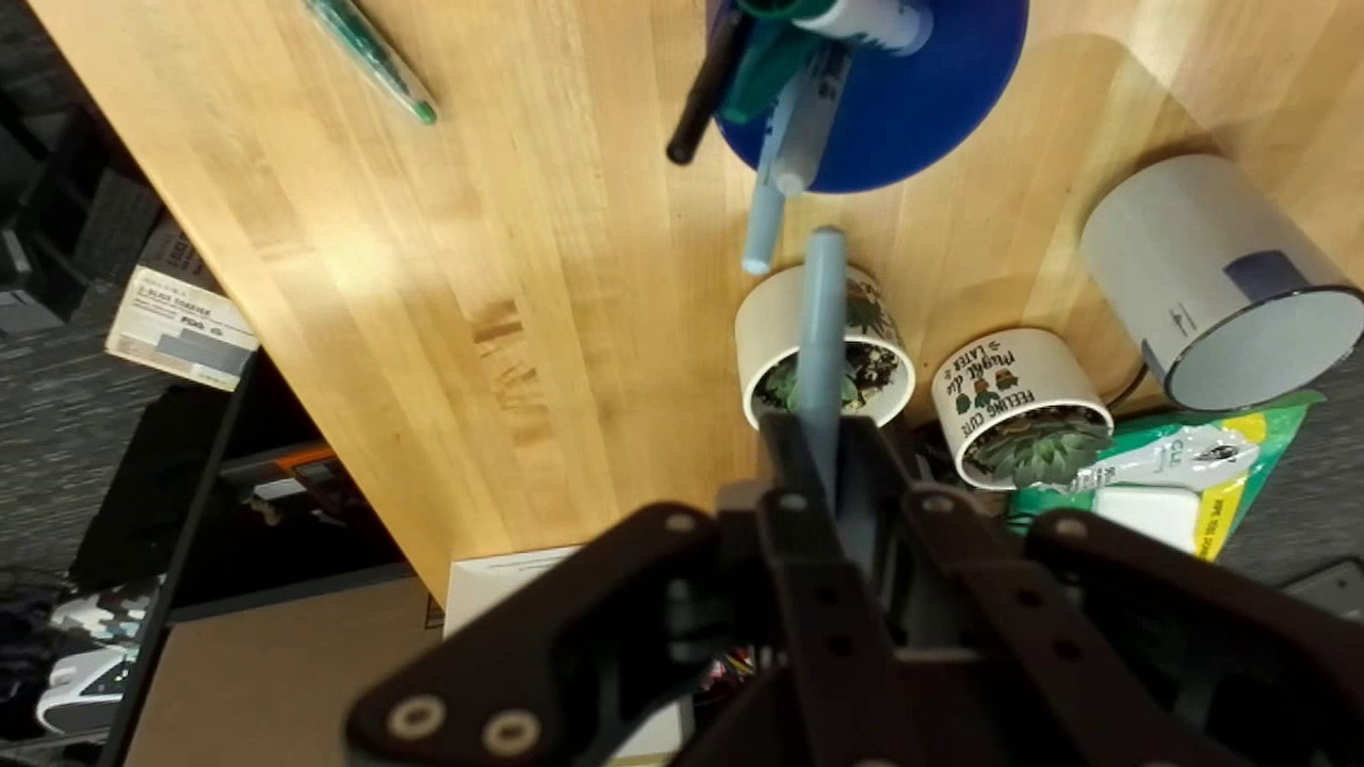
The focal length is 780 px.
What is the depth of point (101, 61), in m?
0.282
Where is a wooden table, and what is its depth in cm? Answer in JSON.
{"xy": [596, 446], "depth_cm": 47.5}
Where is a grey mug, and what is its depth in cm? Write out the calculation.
Pixel: (1188, 257)
Edge pixels: (1146, 166), (1296, 390)
Span in pixels = √((1296 - 1146)² + (390 - 166)²) = 270 px
Actual span ≈ 10.9 cm
Distance from the camera = focal length × actual span / span in pixels = 780 × 10.9 / 270 = 31.5 cm
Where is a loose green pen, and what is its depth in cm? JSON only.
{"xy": [374, 64], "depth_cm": 27.7}
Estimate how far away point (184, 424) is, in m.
1.582
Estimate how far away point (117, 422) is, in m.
1.821
